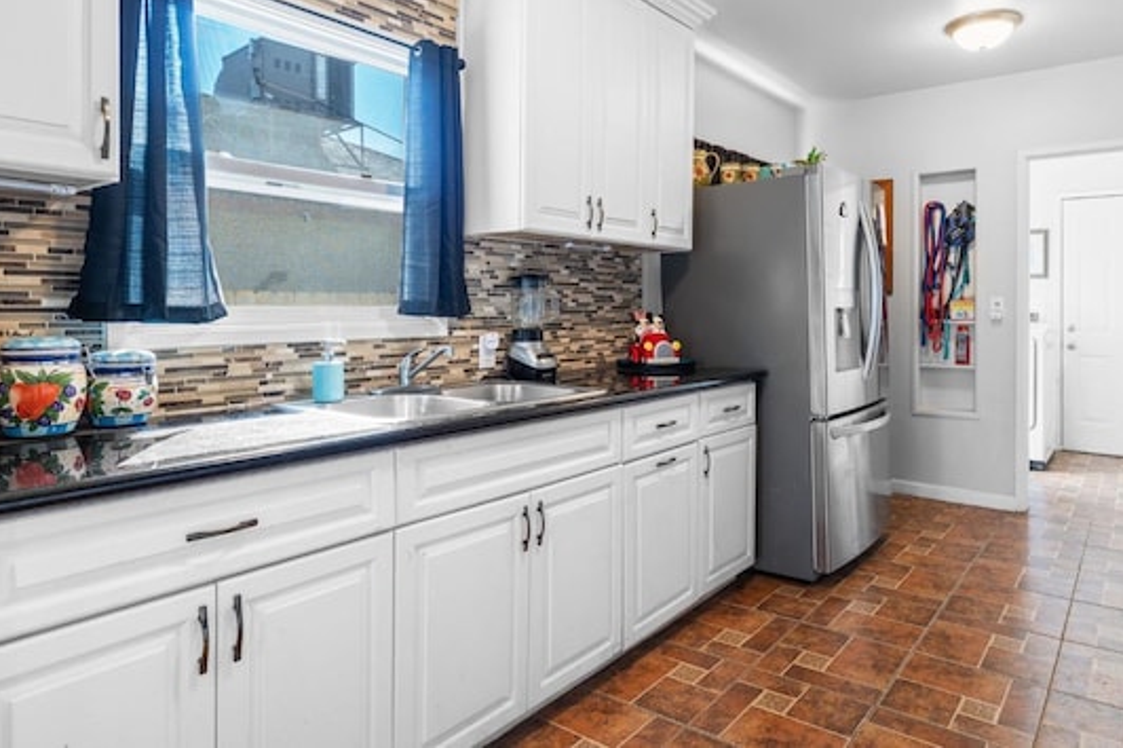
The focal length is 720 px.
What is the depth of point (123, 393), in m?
1.607
